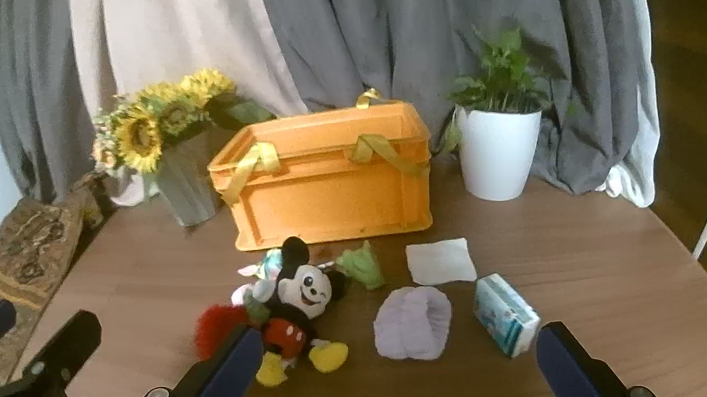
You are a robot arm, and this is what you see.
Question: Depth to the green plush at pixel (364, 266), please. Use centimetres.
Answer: 36

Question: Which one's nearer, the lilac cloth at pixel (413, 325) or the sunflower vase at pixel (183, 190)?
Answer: lilac cloth

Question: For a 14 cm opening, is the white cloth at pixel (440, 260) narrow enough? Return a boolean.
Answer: true

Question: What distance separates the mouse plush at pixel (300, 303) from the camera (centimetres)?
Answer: 32

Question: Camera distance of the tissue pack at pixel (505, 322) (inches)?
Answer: 11

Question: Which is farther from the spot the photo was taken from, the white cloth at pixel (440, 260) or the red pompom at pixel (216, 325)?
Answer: white cloth

